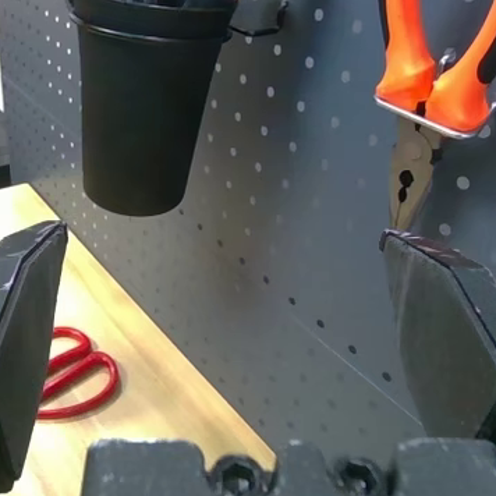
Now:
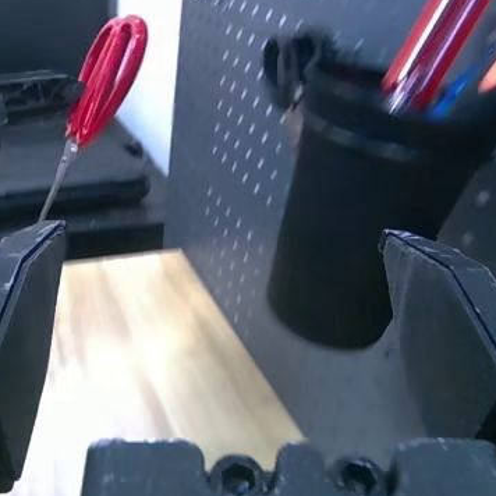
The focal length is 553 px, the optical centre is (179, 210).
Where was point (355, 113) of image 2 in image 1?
[108, 6]
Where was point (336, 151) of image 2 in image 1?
[101, 41]
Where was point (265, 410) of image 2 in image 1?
[115, 306]
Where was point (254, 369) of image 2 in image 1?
[103, 275]
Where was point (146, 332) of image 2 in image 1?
hidden
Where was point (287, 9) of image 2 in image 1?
out of view
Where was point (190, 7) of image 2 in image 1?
out of view
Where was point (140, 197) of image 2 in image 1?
out of view
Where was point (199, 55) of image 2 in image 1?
out of view
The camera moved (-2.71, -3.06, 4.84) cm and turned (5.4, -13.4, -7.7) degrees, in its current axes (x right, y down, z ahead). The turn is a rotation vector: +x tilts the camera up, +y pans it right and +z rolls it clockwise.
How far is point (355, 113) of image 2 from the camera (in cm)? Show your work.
Same point in image 1: (108, 6)
Lens distortion: small
Corrected for the turn = (108, 6) rotated by (-5.4, 13.4, 7.7) degrees = (262, 64)
Disparity in x = 262 - 355 = -93 px
Pixels from centre = 262 - 179 = 83 px
Depth = (focal length · move right - pixels from centre · move ahead) / disparity = (553 · (-2.71) - 83 · 4.84) / (-93) = (-1498.63 - 401.72) / (-93) = -1900.35 / (-93) = 20.4 cm
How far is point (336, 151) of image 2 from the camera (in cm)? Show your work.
Same point in image 1: (101, 41)
Lens distortion: small
Corrected for the turn = (101, 41) rotated by (-5.4, 13.4, 7.7) degrees = (250, 97)
Disparity in x = 250 - 336 = -86 px
Pixels from centre = 250 - 179 = 71 px
Depth = (focal length · move right - pixels from centre · move ahead) / disparity = (553 · (-2.71) - 71 · 4.84) / (-86) = (-1498.63 - 343.64) / (-86) = -1842.27 / (-86) = 21.4 cm
